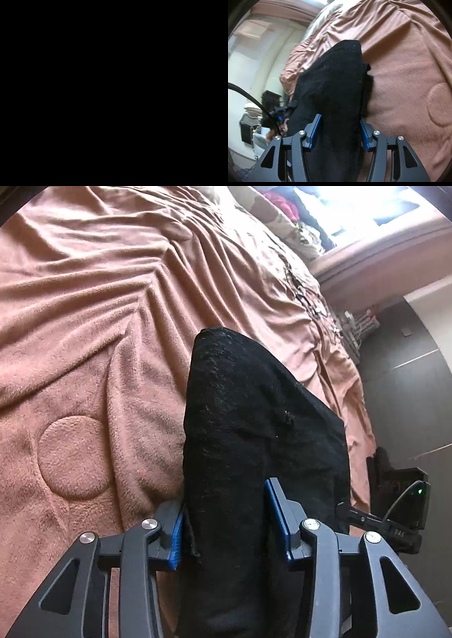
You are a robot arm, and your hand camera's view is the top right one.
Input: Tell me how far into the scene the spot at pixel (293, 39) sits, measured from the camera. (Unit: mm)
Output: 1109 mm from the camera.
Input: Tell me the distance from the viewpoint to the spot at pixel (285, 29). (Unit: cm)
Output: It's 100.0 cm away.
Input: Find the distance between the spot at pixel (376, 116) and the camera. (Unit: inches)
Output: That's 4.8 in.
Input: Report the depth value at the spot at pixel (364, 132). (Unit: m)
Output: 0.080 m, roughly.
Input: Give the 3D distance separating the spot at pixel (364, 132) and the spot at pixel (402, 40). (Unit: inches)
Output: Around 6.4 in, point to point.
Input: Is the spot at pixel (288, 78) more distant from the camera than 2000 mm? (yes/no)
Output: no
